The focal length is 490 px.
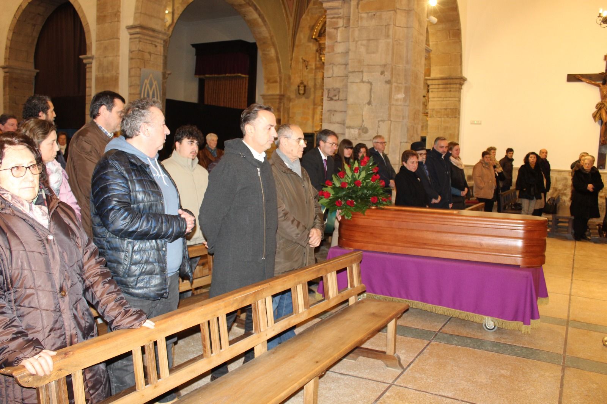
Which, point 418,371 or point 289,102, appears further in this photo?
point 289,102

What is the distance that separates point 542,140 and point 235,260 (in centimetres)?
1077

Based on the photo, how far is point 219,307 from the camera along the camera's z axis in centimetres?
223

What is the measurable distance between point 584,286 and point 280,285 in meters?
4.52

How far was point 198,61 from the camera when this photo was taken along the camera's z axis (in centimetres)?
1898

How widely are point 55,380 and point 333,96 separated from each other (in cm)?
686

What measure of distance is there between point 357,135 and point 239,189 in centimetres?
496

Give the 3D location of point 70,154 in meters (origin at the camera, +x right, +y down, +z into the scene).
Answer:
(-1.65, -0.34, 3.51)

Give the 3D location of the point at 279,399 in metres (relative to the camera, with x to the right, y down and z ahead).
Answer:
(-0.10, 0.82, 2.04)

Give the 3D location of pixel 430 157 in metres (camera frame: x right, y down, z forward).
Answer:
(1.75, -0.62, 6.79)

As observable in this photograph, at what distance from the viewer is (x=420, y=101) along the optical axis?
780 centimetres

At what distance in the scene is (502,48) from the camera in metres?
11.9

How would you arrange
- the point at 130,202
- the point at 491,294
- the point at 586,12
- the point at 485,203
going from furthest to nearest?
1. the point at 586,12
2. the point at 485,203
3. the point at 491,294
4. the point at 130,202

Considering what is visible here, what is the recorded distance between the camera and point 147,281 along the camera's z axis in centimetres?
236

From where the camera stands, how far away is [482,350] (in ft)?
12.1

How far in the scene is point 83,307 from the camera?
193 centimetres

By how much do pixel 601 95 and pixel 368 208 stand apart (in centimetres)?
905

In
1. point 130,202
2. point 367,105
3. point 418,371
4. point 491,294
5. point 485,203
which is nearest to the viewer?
point 130,202

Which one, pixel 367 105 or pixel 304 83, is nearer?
pixel 367 105

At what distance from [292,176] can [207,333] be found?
141 centimetres

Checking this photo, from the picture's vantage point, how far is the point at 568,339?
13.1 feet

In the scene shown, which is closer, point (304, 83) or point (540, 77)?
point (540, 77)

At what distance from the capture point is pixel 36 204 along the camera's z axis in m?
1.87
